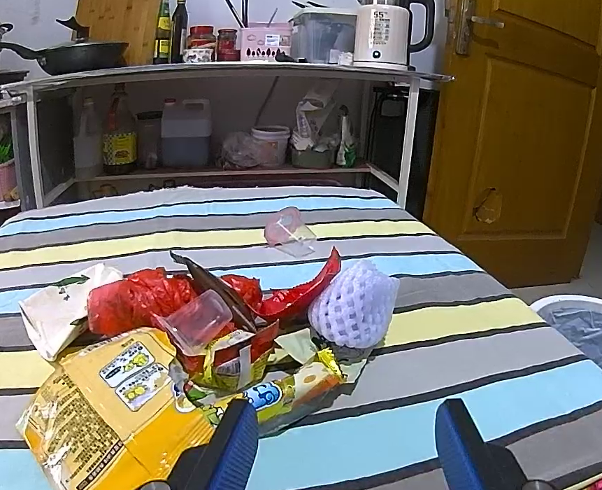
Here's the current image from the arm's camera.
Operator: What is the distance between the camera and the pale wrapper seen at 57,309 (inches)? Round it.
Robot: Approximately 12 in.
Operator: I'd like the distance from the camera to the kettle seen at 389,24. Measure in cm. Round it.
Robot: Approximately 99 cm.
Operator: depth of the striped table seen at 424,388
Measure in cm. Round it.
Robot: Approximately 26 cm.
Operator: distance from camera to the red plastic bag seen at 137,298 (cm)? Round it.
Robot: Approximately 26 cm.
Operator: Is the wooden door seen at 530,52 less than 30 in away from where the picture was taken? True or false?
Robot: False.
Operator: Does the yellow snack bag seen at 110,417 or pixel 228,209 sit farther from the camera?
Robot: Pixel 228,209.
